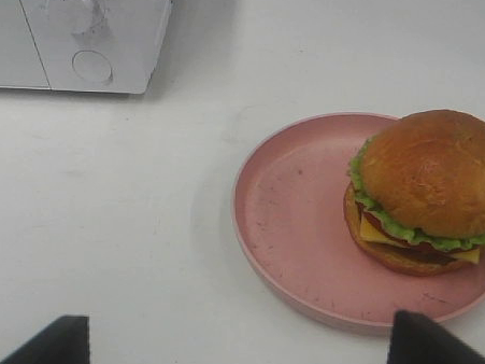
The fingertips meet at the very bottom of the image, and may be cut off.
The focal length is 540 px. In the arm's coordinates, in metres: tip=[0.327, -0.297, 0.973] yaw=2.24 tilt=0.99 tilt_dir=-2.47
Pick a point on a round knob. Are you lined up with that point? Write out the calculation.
Round knob: at (72, 2)
Going straight down, the gripper lands: below the picture
Error right in the picture ≈ -0.125 m
Error up in the picture ≈ 0.343 m
Picture right, in the arm's axes = (cos(yaw), sin(yaw)) = (cos(2.24), sin(2.24)) = (-0.620, 0.784)
Picture up, in the arm's axes = (-sin(yaw), cos(yaw)) = (-0.784, -0.620)
Move = error right × picture right + error up × picture up = -0.125 × (-0.620, 0.784) + 0.343 × (-0.784, -0.620) = (-0.191, -0.311) m
New position = tip + move = (0.327, -0.297) + (-0.191, -0.311) = (0.136, -0.608) m
Length of the move = √((-0.191)² + (-0.311)²) = 0.365 m
Lined up (within 0.02 m)? 0.365 ≥ 0.02, so no
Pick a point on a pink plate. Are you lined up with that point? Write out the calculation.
Pink plate: at (297, 243)
Going straight down, the gripper lands: below the picture
Error right in the picture ≈ 0.053 m
Error up in the picture ≈ 0.183 m
Picture right, in the arm's axes = (cos(yaw), sin(yaw)) = (cos(2.24), sin(2.24)) = (-0.620, 0.784)
Picture up, in the arm's axes = (-sin(yaw), cos(yaw)) = (-0.784, -0.620)
Move = error right × picture right + error up × picture up = 0.053 × (-0.620, 0.784) + 0.183 × (-0.784, -0.620) = (-0.176, -0.072) m
New position = tip + move = (0.327, -0.297) + (-0.176, -0.072) = (0.151, -0.369) m
Length of the move = √((-0.176)² + (-0.072)²) = 0.190 m
Lined up (within 0.02 m)? 0.190 ≥ 0.02, so no
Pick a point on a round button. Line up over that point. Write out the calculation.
Round button: at (91, 66)
Going straight down, the gripper lands: below the picture
Error right in the picture ≈ -0.127 m
Error up in the picture ≈ 0.355 m
Picture right, in the arm's axes = (cos(yaw), sin(yaw)) = (cos(2.24), sin(2.24)) = (-0.620, 0.784)
Picture up, in the arm's axes = (-sin(yaw), cos(yaw)) = (-0.784, -0.620)
Move = error right × picture right + error up × picture up = -0.127 × (-0.620, 0.784) + 0.355 × (-0.784, -0.620) = (-0.200, -0.320) m
New position = tip + move = (0.327, -0.297) + (-0.200, -0.320) = (0.127, -0.617) m
Length of the move = √((-0.200)² + (-0.320)²) = 0.377 m
Lined up to begin with (within 0.02 m)? 0.377 ≥ 0.02, so no
